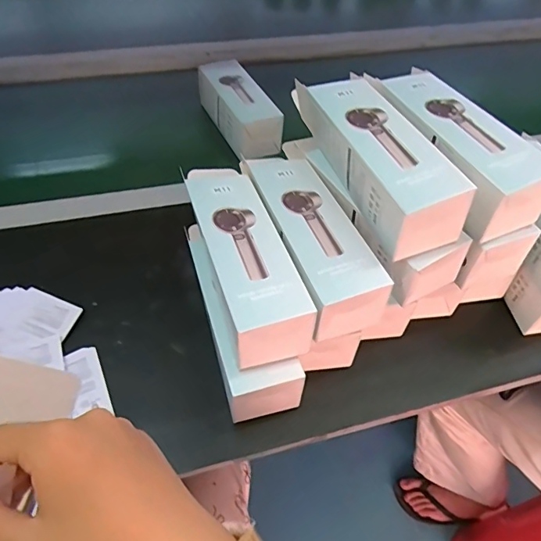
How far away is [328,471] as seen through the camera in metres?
1.146

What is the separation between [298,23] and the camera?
4.669ft

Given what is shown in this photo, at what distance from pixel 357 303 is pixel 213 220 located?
5.21 inches

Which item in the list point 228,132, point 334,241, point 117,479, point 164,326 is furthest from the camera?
point 228,132

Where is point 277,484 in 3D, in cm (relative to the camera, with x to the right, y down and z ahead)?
(1.9, 54.1, 118.1)

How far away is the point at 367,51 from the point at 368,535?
3.497 ft

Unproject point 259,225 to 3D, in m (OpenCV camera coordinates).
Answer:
(-0.009, -0.037, 0.383)

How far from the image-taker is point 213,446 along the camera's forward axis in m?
0.387

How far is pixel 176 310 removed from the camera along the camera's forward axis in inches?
18.29

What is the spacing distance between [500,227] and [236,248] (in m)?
0.214

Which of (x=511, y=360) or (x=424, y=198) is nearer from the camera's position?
(x=424, y=198)

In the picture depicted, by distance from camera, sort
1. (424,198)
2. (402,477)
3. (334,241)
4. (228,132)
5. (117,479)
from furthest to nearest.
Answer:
1. (402,477)
2. (228,132)
3. (334,241)
4. (424,198)
5. (117,479)

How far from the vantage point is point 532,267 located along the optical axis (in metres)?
0.443

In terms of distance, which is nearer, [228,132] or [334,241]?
[334,241]

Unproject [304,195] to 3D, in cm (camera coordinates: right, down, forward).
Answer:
(3.0, -6.5, 40.8)

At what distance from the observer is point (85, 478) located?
0.198 meters

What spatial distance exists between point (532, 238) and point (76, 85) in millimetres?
651

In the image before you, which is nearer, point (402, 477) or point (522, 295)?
point (522, 295)

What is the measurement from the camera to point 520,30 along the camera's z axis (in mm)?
1021

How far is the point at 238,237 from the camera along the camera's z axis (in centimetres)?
37.1

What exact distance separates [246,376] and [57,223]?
0.313 meters

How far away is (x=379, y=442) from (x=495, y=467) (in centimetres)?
29.9

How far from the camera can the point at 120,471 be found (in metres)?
0.207
